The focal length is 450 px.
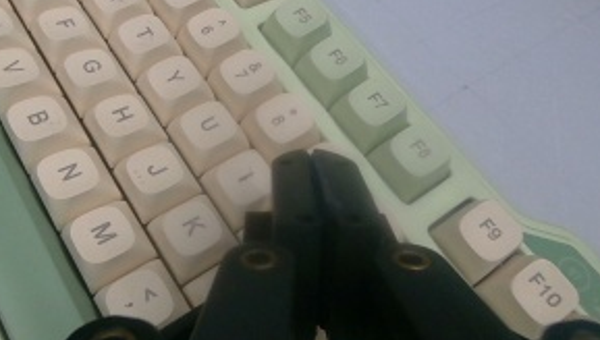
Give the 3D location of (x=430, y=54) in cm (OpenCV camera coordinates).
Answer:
(5.9, -5.2, 21.0)

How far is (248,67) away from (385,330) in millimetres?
90

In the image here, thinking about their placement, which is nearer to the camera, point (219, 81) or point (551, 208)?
point (219, 81)

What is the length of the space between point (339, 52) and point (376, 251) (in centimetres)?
8.2

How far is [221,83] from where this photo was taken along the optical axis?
0.432ft

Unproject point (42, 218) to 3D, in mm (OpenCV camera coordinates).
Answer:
(-63, 12, 106)

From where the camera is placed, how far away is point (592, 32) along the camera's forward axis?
25.0 cm

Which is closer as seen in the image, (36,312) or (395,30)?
(36,312)

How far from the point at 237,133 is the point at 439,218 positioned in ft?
0.201

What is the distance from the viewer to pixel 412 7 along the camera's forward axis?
0.224m

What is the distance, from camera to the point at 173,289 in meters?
0.104

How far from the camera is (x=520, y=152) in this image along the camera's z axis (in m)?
0.193

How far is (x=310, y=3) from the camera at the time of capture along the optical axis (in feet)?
0.485

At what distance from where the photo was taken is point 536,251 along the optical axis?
0.426 feet

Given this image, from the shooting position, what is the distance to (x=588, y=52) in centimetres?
24.0

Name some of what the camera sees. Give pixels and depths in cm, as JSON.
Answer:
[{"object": "keys", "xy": [146, 123], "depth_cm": 12.1}]

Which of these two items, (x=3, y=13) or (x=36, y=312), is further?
(x=3, y=13)

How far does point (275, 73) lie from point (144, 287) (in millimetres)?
71
